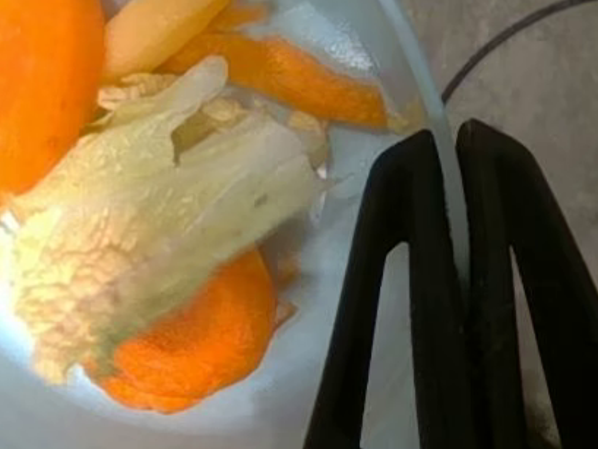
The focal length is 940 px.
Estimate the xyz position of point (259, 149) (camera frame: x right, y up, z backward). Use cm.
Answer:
(-0.5, 1.1, -13.4)

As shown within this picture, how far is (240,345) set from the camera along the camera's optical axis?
5.67 inches

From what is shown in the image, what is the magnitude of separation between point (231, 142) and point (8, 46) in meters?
0.036

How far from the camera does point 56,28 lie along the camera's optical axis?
13.7cm

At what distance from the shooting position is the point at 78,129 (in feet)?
0.459

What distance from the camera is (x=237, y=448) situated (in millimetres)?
158

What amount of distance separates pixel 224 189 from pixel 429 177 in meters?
0.036

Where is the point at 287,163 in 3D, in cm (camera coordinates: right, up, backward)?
(-0.1, 0.9, -13.4)

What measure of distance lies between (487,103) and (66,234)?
629 millimetres

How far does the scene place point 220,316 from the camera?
0.142 metres

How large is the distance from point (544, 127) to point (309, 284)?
61.8 centimetres

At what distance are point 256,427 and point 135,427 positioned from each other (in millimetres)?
22

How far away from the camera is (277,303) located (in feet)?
0.494

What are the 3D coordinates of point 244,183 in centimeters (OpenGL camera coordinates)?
(-0.7, 0.6, -13.3)

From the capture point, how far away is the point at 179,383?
147 mm

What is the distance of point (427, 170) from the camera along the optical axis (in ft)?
0.355

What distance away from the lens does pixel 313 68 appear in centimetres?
13.9
